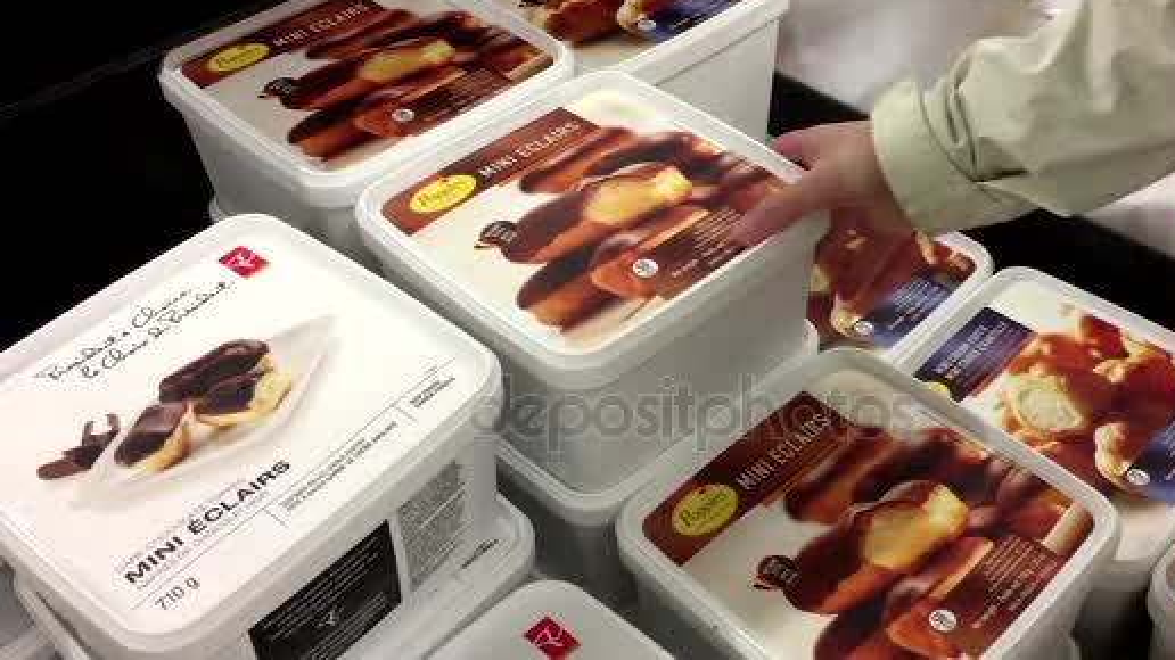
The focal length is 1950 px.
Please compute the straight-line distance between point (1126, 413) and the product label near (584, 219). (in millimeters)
343 millimeters.
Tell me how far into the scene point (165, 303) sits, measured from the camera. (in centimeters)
103.2 centimeters.
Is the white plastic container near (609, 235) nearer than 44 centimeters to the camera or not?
No.
